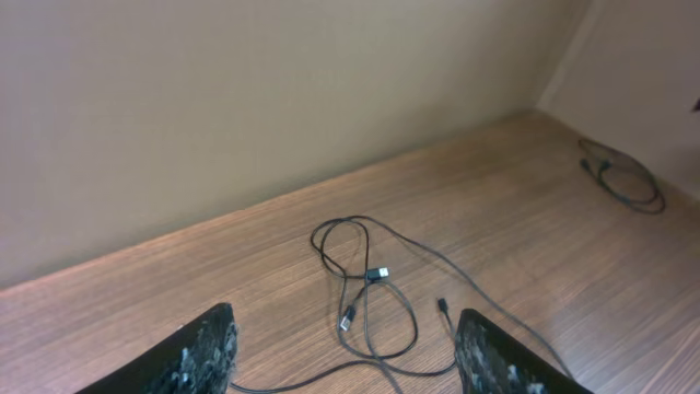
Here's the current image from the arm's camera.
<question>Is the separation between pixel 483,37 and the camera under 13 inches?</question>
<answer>nope</answer>
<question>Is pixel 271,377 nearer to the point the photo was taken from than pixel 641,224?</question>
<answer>yep</answer>
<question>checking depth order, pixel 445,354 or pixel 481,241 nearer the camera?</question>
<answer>pixel 445,354</answer>
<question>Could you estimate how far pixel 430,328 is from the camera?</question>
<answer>approximately 18.2 inches</answer>
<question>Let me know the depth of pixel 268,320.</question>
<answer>approximately 17.7 inches</answer>
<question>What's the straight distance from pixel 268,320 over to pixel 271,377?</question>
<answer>approximately 2.8 inches</answer>
